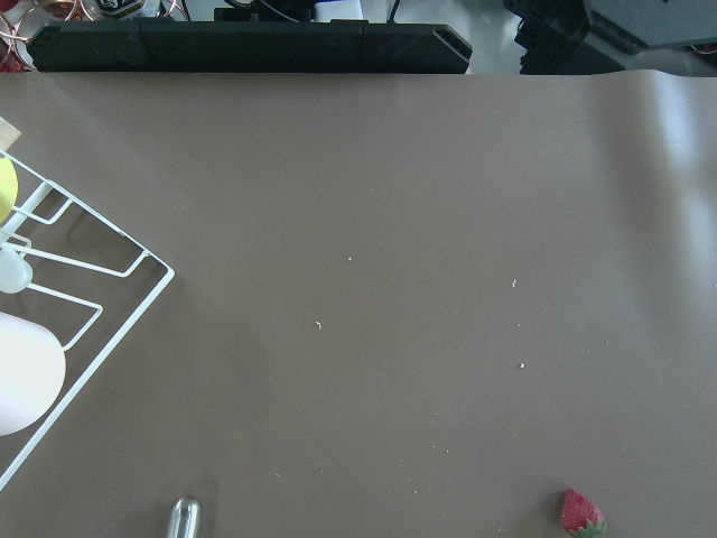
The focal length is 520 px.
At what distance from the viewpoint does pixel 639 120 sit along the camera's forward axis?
50.1 centimetres

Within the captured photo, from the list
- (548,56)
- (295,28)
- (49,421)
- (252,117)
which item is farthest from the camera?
(548,56)

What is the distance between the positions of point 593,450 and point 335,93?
1.267 ft

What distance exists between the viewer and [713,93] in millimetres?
515

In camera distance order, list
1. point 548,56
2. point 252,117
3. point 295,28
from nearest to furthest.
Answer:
point 295,28
point 252,117
point 548,56

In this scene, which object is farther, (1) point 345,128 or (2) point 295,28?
(1) point 345,128

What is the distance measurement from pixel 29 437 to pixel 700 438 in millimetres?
554

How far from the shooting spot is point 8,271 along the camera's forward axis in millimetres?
275

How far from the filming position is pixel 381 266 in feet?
1.489

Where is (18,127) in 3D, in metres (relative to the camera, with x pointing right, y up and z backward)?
(-0.296, 0.126, -0.450)

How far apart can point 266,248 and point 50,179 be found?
7.57 inches

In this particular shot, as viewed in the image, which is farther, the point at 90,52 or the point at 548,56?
the point at 548,56

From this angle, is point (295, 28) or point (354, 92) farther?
point (354, 92)

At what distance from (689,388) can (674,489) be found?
0.284 ft

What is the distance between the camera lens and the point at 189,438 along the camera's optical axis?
414 mm

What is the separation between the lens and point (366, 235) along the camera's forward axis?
18.04 inches

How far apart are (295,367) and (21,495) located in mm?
228

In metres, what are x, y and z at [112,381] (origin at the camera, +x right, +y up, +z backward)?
(-0.198, -0.088, -0.417)

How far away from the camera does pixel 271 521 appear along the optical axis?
0.407 meters

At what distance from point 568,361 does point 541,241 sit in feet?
0.354

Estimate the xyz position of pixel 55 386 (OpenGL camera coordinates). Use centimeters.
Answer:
(-19.5, -7.3, -33.3)

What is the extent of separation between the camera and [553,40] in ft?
1.764

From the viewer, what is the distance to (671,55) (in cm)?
64.0
